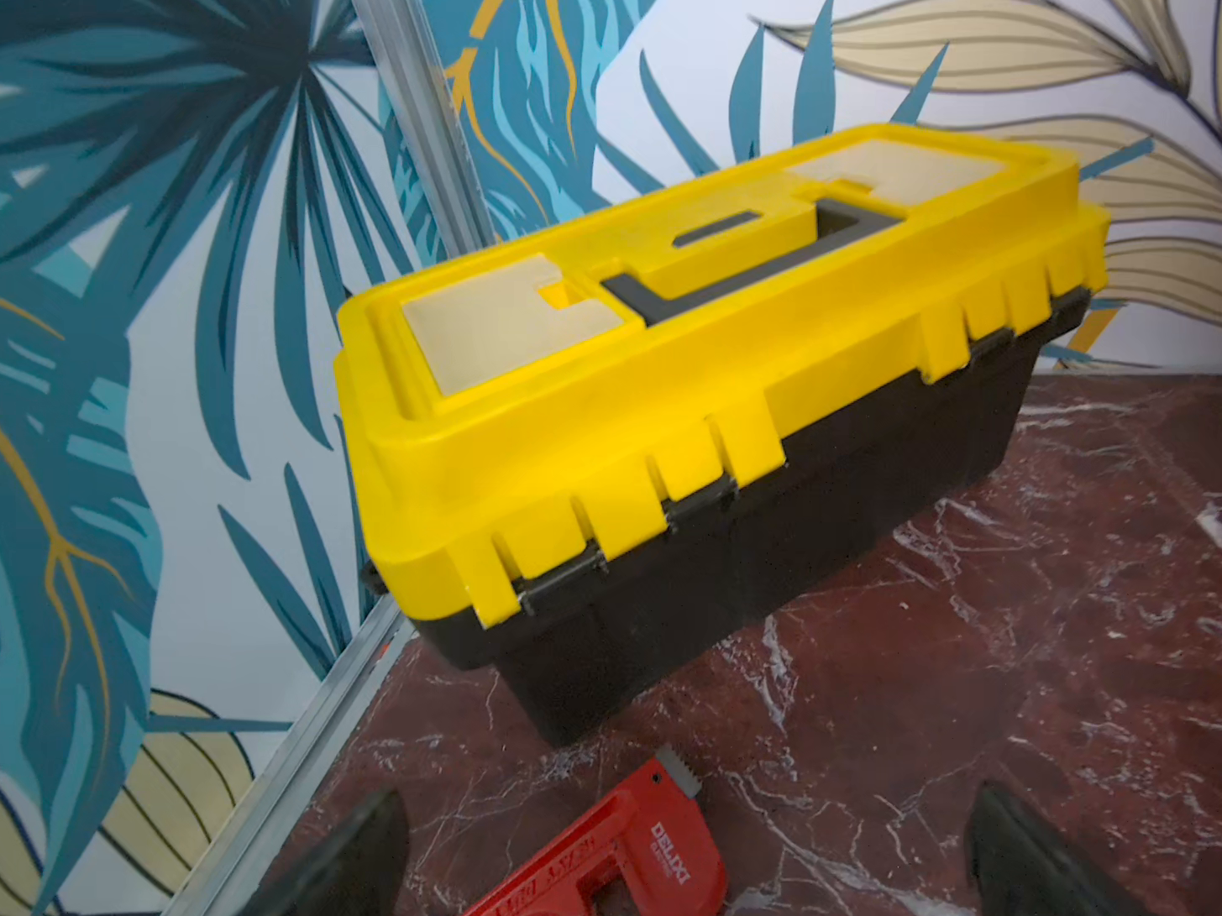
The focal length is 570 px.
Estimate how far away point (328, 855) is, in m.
0.076
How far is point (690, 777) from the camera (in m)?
0.246
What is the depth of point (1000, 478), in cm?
37.7
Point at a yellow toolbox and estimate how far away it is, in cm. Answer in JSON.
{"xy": [657, 402], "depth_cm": 19.6}
